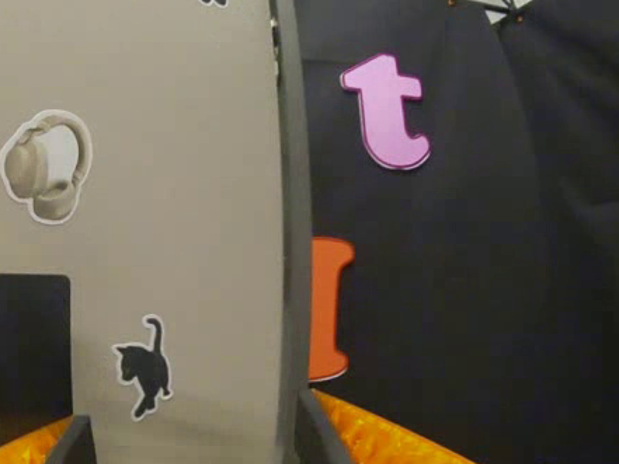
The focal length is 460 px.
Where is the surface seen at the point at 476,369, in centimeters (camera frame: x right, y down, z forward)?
(36.9, 31.8, 86.3)

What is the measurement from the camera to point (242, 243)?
0.28 m

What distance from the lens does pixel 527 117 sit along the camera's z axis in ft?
3.19

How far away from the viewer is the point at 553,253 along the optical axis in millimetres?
908

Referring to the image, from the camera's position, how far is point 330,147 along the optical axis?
89.8 centimetres

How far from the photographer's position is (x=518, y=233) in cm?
91.6

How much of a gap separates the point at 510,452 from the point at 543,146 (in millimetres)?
771

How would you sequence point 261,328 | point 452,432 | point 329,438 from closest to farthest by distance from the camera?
point 329,438, point 261,328, point 452,432

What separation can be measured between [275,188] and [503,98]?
0.89 meters

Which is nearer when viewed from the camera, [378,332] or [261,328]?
[261,328]

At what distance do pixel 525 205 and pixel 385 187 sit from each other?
342mm

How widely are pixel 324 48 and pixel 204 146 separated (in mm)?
802

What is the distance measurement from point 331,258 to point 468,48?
27.29 inches

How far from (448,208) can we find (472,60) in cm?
43.4

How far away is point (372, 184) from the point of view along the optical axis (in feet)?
2.95

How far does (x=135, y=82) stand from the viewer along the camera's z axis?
21.1 centimetres

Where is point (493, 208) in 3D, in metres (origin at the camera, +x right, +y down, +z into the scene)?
(0.408, -0.054, 0.921)

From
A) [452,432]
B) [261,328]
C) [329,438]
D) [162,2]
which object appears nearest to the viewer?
[329,438]

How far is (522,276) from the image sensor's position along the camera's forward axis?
0.90 metres

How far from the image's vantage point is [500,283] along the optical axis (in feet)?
2.94

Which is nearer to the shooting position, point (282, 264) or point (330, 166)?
point (282, 264)

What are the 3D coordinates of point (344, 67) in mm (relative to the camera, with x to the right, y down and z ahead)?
(96, -406, 935)
